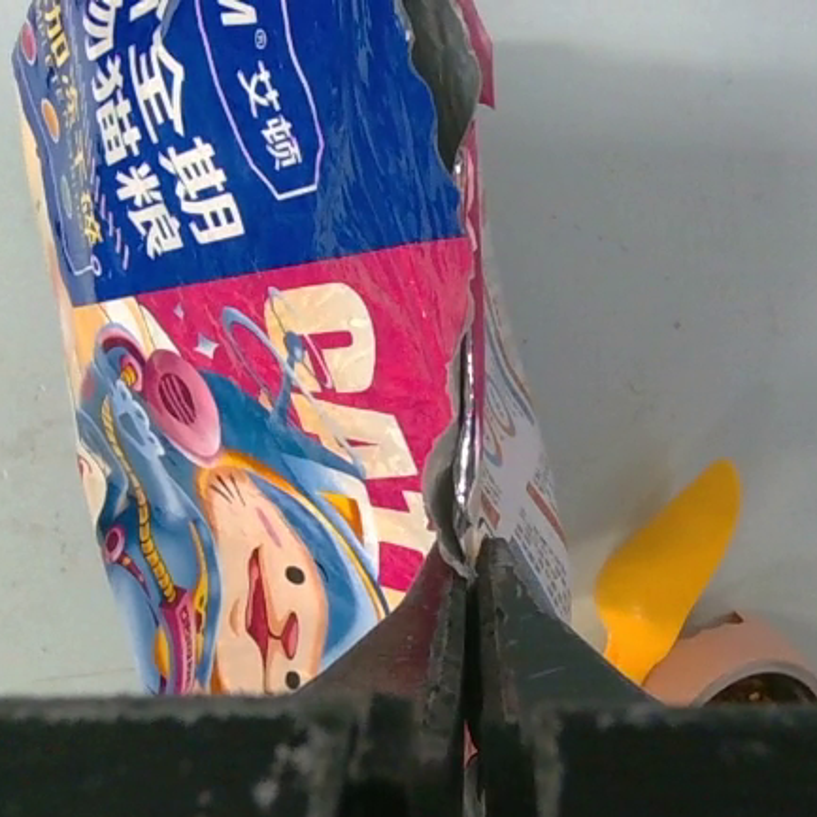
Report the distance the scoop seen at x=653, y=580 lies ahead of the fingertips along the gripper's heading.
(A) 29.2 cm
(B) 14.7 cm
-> B
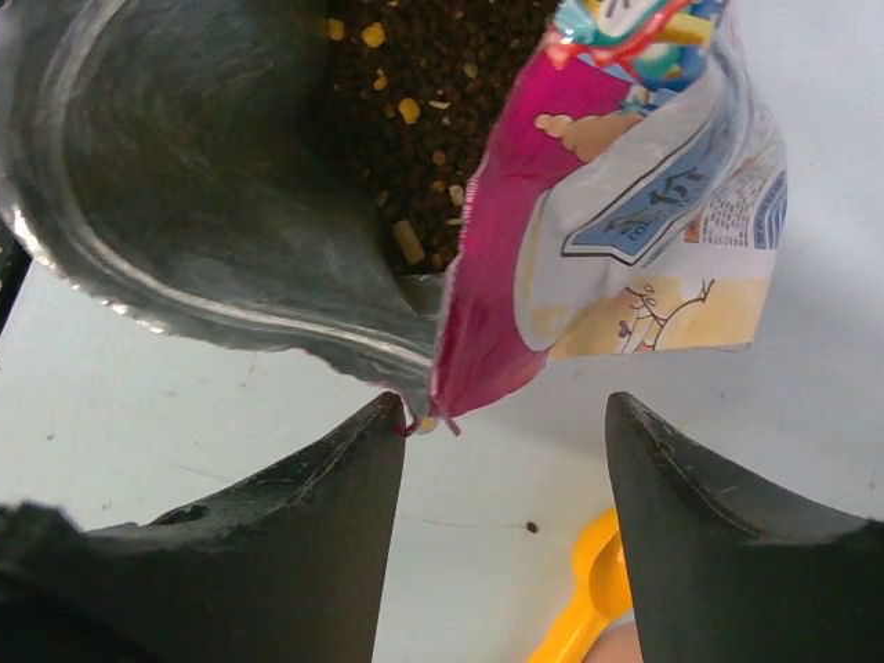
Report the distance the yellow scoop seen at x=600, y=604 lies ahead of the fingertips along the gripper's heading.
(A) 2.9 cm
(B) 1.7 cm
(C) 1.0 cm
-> A
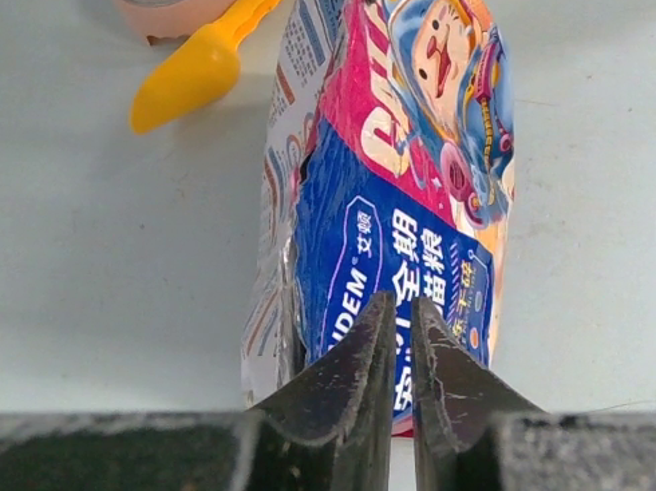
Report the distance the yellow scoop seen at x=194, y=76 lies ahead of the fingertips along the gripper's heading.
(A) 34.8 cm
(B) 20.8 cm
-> A
